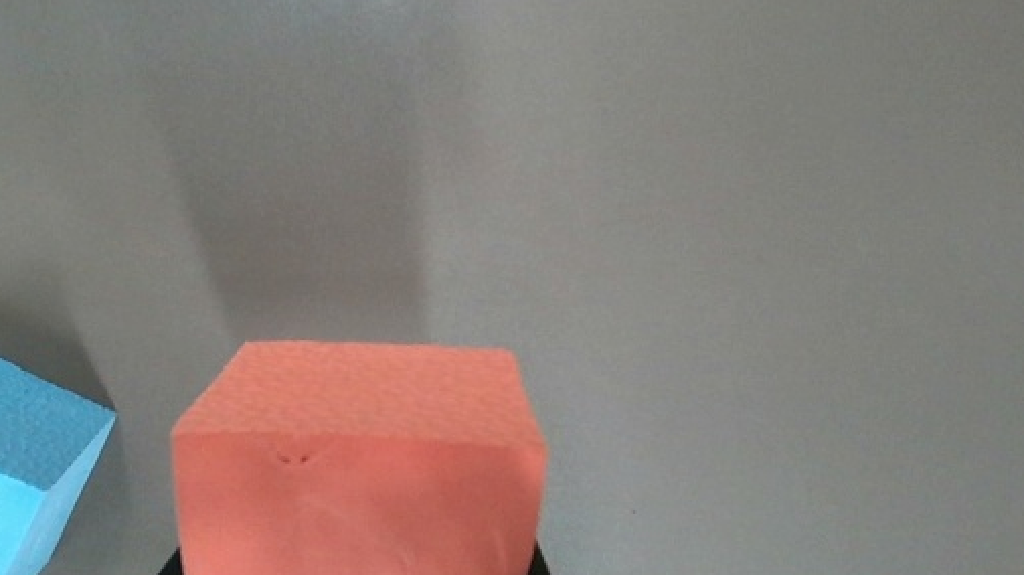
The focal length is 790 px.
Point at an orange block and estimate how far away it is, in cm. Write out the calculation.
Position in the image: (359, 480)
Opposite edges: (183, 550), (533, 550)
Span in the image = 533 - 183 = 350 px
Real span ≈ 5.6 cm
Distance = focal length · real span / span in the image = 790 · 5.6 / 350 = 12.6 cm
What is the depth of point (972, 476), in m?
0.280
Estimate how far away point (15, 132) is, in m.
0.244
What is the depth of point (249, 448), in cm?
12.1
